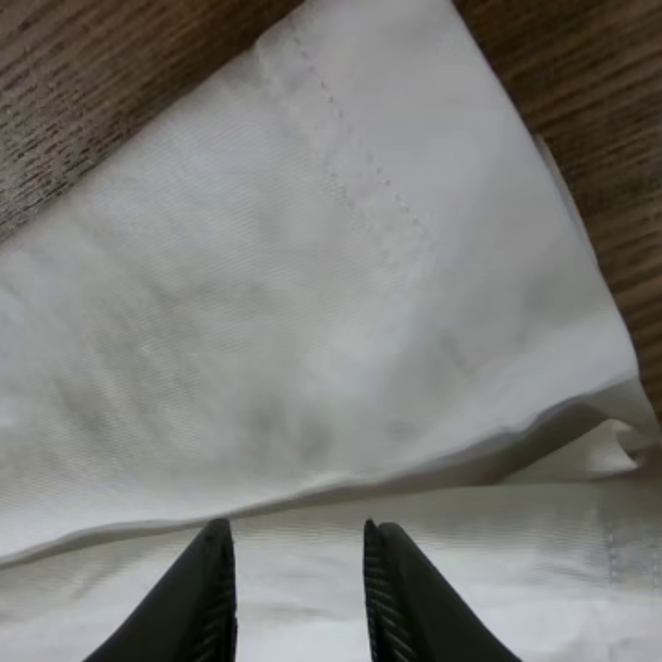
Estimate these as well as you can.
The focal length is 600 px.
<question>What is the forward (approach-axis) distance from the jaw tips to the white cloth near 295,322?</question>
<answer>1.2 inches</answer>
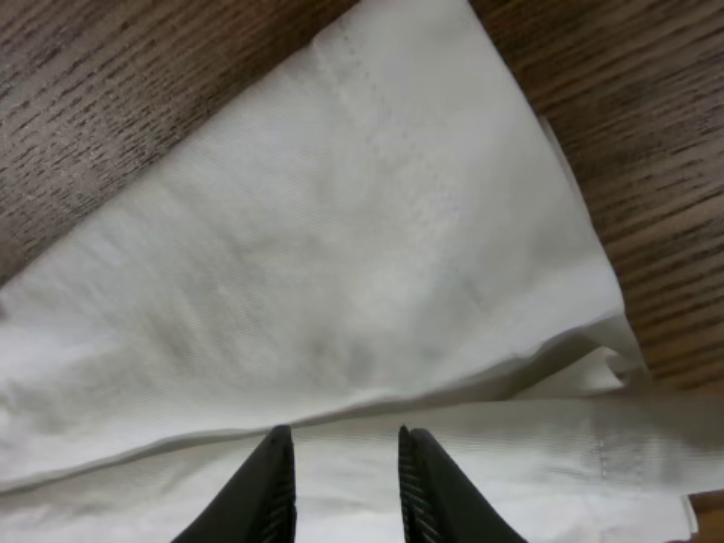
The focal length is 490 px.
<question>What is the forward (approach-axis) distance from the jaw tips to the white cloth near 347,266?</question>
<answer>1.3 inches</answer>
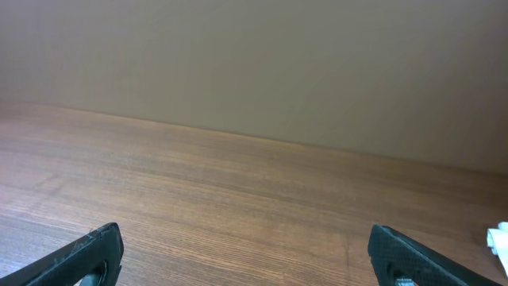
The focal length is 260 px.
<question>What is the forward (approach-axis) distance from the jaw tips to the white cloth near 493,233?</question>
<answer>7.8 inches</answer>
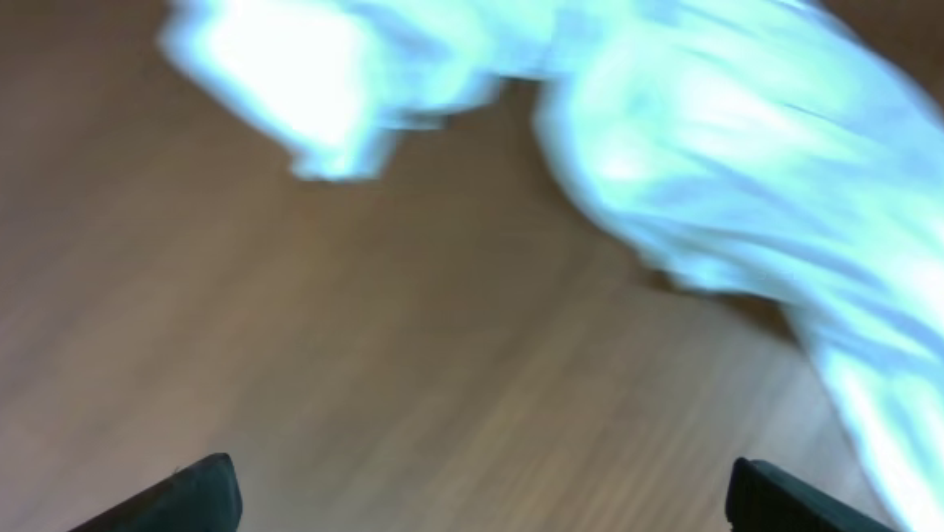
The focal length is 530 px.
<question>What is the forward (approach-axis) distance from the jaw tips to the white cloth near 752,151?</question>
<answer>7.9 inches</answer>
